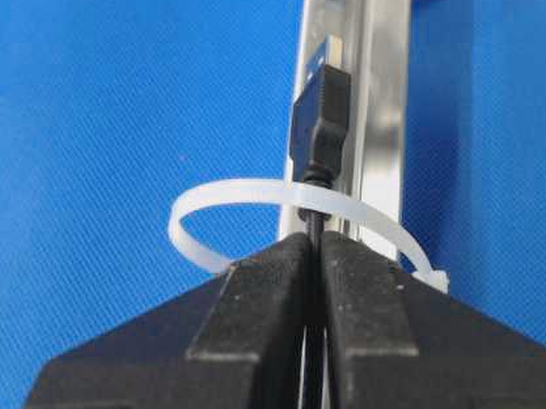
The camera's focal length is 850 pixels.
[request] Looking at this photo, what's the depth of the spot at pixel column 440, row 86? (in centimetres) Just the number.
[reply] 25.0
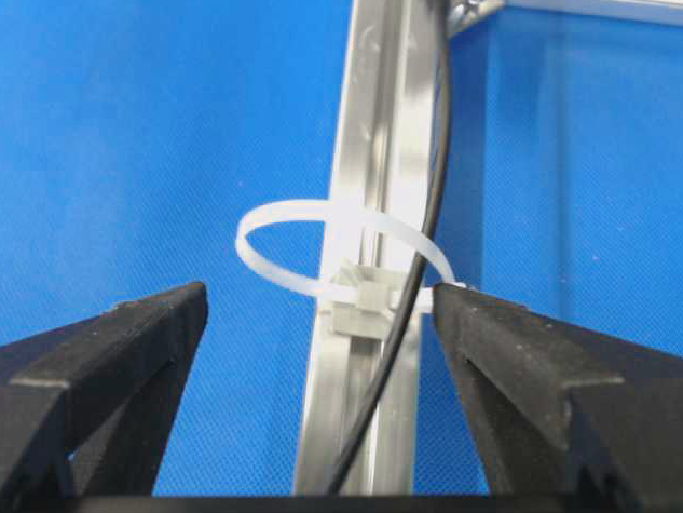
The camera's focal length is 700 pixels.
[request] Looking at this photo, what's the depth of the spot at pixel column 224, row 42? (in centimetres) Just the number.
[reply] 25.9
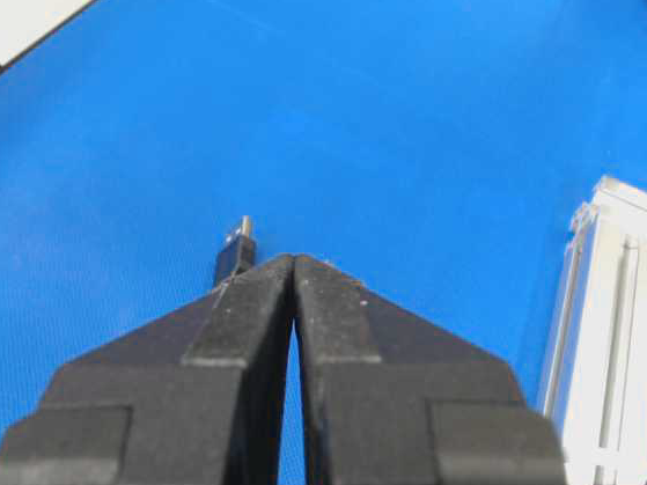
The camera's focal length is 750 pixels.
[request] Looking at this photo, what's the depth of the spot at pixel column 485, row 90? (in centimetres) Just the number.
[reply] 39.2
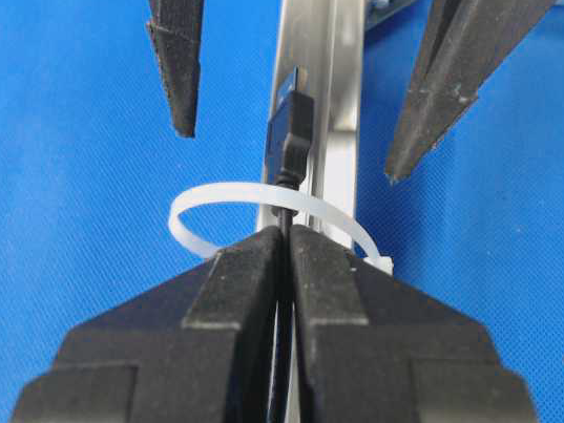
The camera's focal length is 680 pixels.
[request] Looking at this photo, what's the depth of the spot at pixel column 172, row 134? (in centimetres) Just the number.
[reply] 24.4
